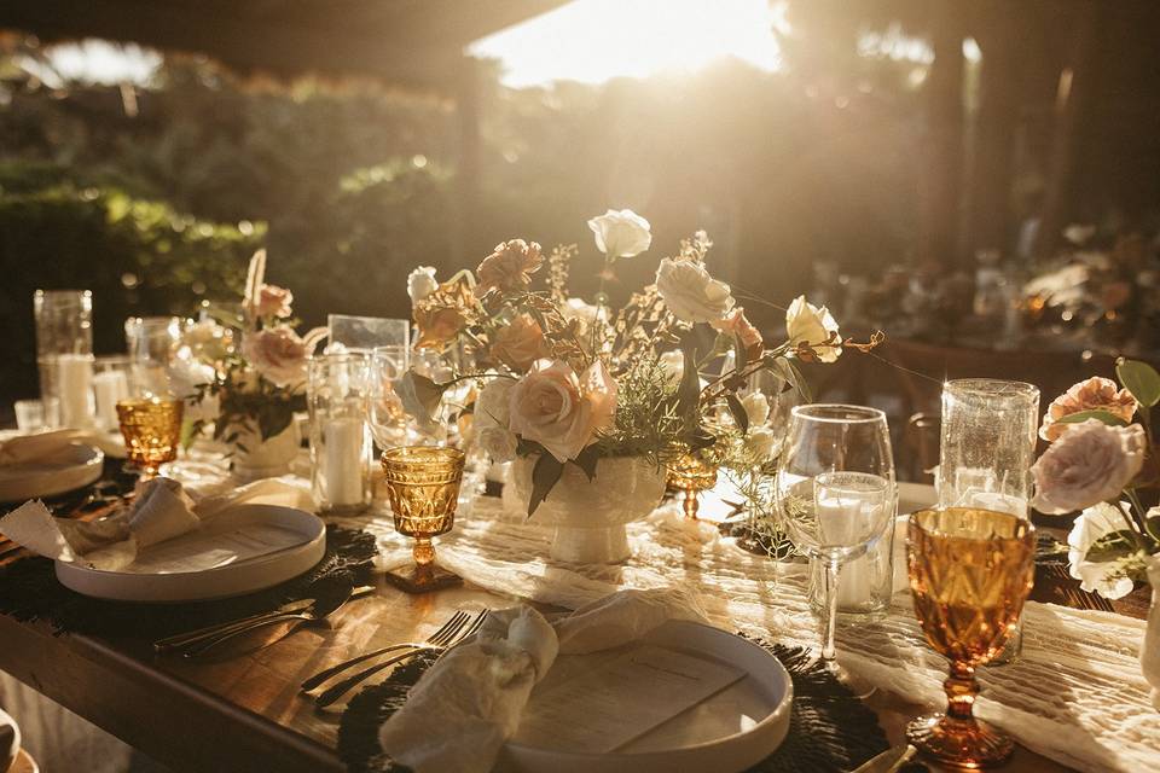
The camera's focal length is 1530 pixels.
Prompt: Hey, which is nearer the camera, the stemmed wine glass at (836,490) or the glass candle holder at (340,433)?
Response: the stemmed wine glass

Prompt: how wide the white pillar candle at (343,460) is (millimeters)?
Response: about 42 millimeters

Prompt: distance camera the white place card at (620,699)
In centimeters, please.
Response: about 117.9 centimeters

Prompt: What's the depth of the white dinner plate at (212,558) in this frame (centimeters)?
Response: about 150.3 centimeters

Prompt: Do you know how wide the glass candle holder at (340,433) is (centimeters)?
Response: about 6.6 centimeters

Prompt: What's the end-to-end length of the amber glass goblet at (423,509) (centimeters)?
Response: about 14.1 centimeters

